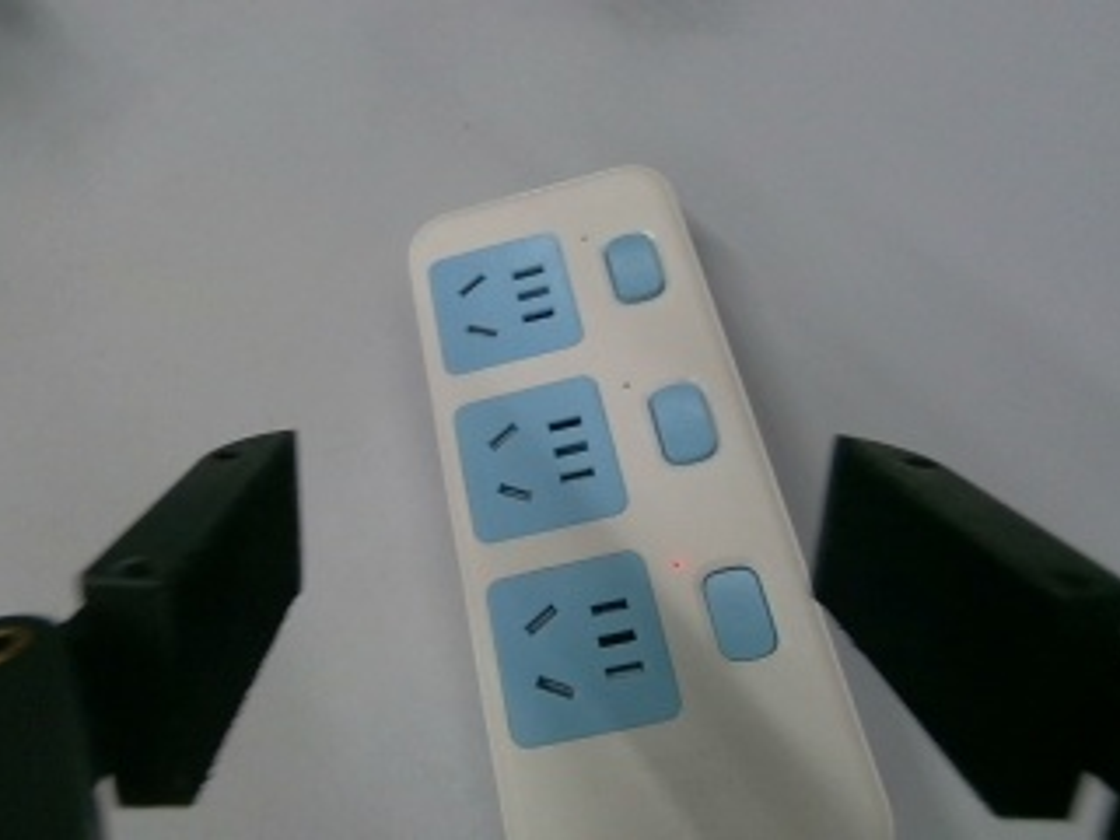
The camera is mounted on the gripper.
Tell me how far into the scene the small red light sits, measured from the camera. [cm] Digits only.
15.6

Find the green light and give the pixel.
Green light not visible

Does this frame include the power strip?
Yes

